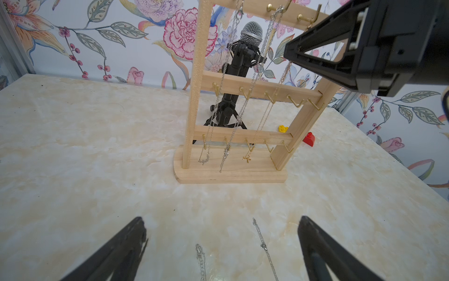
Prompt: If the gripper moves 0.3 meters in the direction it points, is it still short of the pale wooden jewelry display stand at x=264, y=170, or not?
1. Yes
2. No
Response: 2. No

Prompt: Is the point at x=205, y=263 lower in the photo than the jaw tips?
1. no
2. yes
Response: 2. yes

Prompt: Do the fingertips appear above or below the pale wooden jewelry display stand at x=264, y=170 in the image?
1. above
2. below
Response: 2. below

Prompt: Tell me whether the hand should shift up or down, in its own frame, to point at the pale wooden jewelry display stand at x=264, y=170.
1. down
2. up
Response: 1. down

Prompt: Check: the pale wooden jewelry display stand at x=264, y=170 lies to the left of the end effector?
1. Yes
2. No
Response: 2. No

